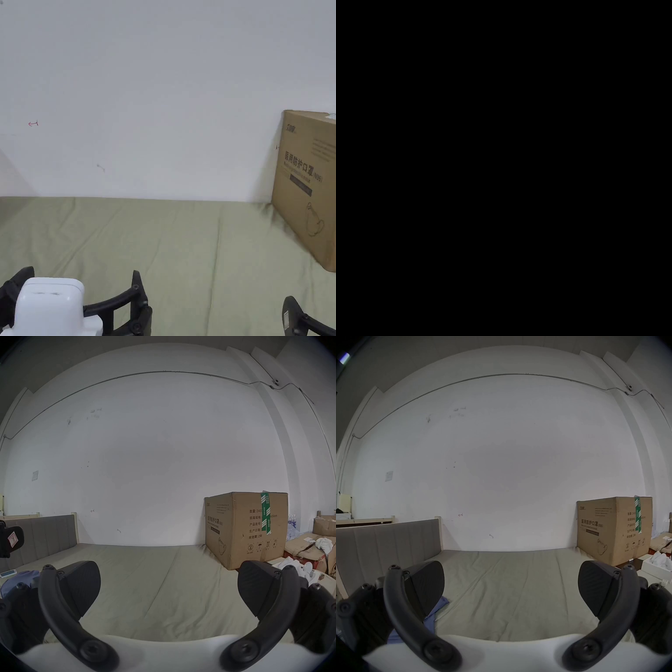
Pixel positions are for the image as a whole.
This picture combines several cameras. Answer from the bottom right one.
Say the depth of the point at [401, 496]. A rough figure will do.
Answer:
138 cm.
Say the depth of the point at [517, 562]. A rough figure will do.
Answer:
92 cm.
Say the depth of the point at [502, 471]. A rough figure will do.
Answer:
128 cm.
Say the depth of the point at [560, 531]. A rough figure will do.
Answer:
120 cm.
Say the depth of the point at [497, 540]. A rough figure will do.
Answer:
125 cm.
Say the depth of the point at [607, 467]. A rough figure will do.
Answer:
115 cm.
